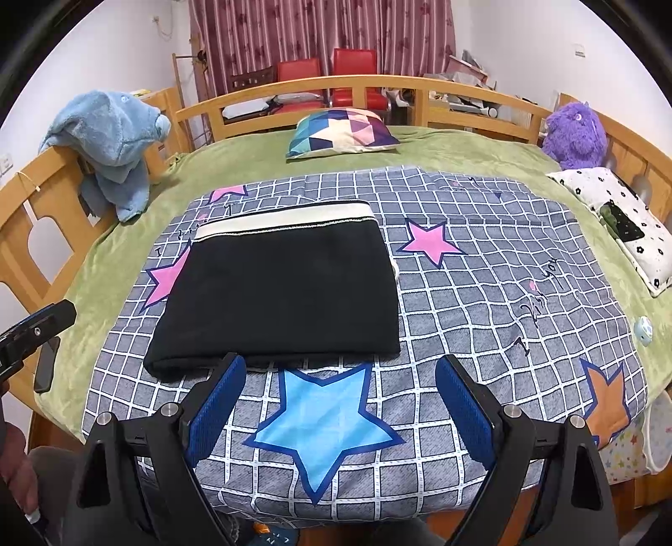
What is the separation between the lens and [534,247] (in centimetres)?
41.7

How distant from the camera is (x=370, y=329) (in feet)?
0.970

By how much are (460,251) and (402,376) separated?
26.2 cm

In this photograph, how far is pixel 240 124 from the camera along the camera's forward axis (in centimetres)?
94.0

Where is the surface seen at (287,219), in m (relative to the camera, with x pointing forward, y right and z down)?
(0.397, -0.084, -0.106)

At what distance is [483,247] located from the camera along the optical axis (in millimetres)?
424

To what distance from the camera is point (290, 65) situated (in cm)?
154.7

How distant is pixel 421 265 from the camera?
40.1 centimetres

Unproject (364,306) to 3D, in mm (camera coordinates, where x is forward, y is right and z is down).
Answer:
(308, 28, 24)

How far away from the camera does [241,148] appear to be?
34.86 inches

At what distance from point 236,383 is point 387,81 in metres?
1.158

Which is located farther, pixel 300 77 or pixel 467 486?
pixel 300 77

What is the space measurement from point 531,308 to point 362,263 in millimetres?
272

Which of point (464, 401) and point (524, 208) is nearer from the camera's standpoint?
point (464, 401)

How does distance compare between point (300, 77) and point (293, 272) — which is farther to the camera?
point (300, 77)

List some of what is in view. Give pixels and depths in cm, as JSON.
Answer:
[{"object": "star-print checked blanket", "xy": [483, 302], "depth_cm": 33.6}]

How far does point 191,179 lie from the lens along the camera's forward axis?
764 millimetres

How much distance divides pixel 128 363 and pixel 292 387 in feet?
0.898
